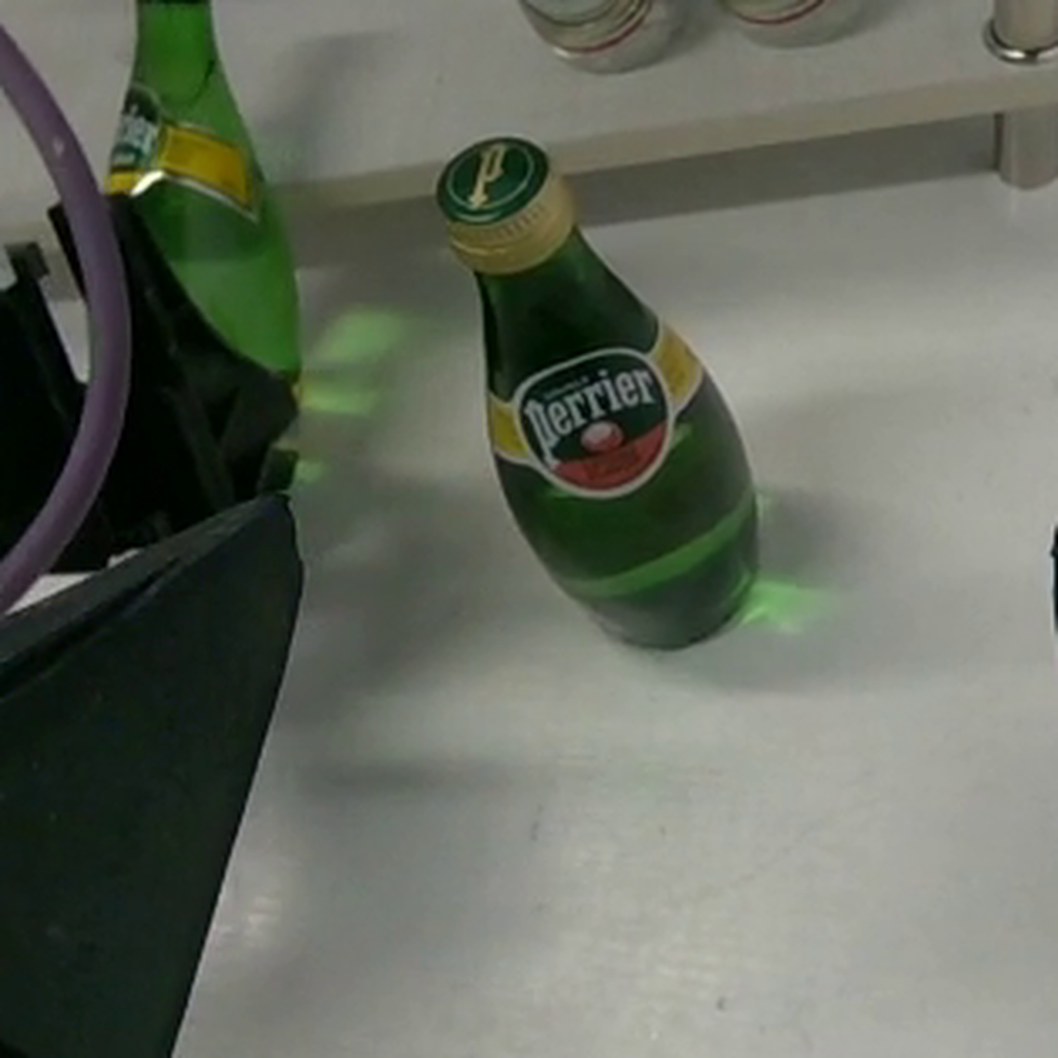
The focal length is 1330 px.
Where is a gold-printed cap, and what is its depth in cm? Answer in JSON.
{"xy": [505, 206], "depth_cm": 27.8}
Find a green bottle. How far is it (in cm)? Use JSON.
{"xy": [176, 162], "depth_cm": 38.9}
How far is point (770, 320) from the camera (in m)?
0.480
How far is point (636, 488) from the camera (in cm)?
33.7
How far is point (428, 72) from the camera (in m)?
0.493
